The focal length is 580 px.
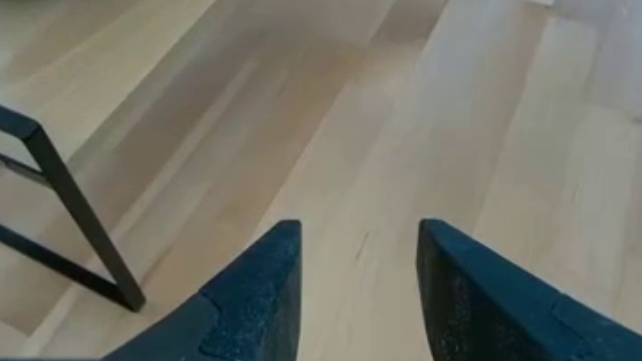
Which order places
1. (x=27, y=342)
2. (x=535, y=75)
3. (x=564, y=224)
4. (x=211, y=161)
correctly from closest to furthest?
(x=27, y=342) → (x=564, y=224) → (x=211, y=161) → (x=535, y=75)

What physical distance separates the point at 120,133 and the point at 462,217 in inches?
10.90

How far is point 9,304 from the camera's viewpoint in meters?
0.386

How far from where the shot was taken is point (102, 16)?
0.331 metres

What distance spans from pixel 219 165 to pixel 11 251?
6.30 inches

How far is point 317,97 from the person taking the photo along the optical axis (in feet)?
1.604

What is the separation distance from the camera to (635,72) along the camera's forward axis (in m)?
0.497

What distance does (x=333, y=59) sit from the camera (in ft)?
1.689

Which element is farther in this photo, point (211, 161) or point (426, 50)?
point (426, 50)

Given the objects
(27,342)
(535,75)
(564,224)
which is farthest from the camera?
(535,75)

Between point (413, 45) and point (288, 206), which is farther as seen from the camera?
point (413, 45)

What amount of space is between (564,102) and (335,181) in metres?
0.205

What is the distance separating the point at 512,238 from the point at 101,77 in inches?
11.29

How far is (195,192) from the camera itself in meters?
0.436

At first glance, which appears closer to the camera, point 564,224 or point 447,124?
point 564,224

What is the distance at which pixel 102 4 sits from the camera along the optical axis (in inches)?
13.28

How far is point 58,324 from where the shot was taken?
1.238 ft

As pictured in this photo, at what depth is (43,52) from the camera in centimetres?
31.4

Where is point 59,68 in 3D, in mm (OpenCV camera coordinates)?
(-142, -61, 306)

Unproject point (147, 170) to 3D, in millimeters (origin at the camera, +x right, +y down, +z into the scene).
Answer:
(-136, -8, 448)

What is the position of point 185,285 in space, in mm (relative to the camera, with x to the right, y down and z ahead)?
(-92, 70, 392)

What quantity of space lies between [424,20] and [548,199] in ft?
0.699

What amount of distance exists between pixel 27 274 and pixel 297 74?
0.265 meters
